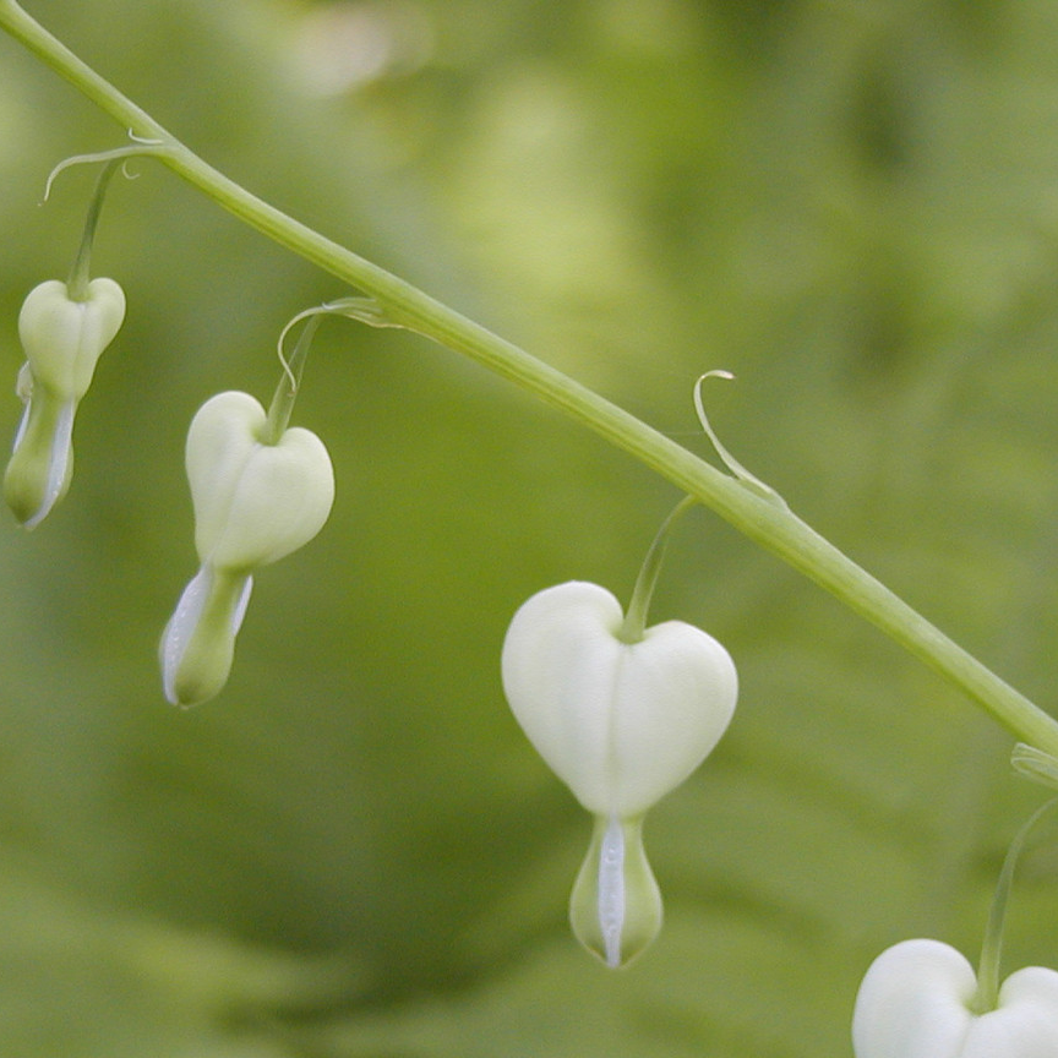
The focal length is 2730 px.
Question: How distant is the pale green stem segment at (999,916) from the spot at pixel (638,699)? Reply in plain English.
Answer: 3.3 centimetres or so.

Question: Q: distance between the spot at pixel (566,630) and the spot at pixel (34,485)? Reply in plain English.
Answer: About 4.2 centimetres apart.

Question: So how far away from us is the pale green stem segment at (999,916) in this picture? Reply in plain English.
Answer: Its depth is about 18.2 centimetres.

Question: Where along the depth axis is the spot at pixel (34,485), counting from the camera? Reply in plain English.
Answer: 20.8 centimetres from the camera.

